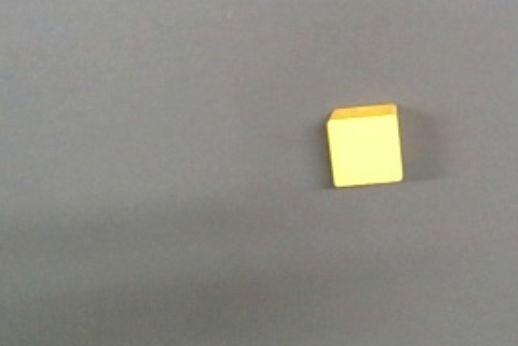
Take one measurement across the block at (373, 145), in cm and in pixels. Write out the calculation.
Real size ≈ 5.2 cm
Edges: (329, 150), (401, 142)
Apparent size = √((401 − 329)² + (150 − 142)²) = 72 px
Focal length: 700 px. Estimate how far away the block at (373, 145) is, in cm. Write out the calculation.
Distance from the camera = focal length × real size / apparent size = 700 × 5.2 / 72 = 50.6 cm
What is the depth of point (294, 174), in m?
0.568
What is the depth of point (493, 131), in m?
0.553
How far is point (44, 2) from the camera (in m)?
0.550
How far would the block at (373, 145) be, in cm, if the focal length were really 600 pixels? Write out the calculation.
Distance from the camera = focal length × real size / apparent size = 600 × 5.2 / 72 = 43.3 cm
